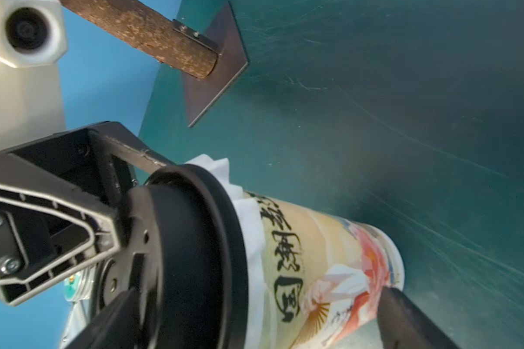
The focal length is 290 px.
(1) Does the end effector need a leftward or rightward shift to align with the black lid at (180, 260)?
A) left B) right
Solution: A
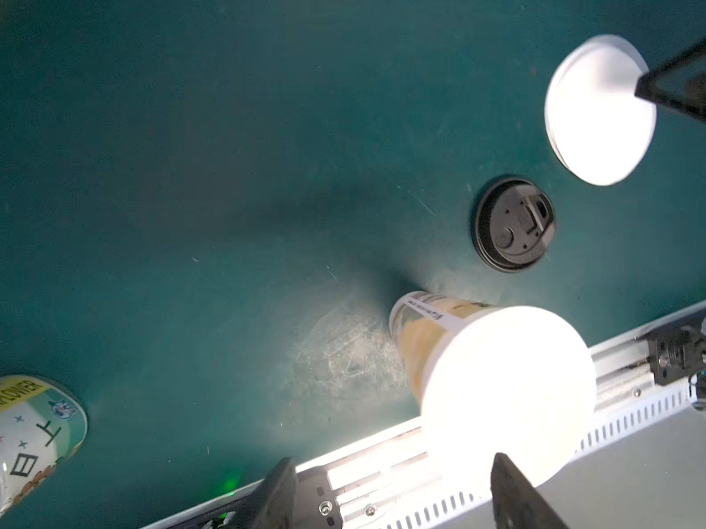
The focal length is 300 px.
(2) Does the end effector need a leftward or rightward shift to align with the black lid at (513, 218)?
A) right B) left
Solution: A
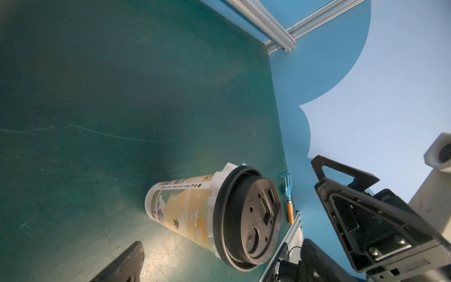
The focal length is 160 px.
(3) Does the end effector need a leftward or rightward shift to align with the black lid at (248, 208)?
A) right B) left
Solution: A
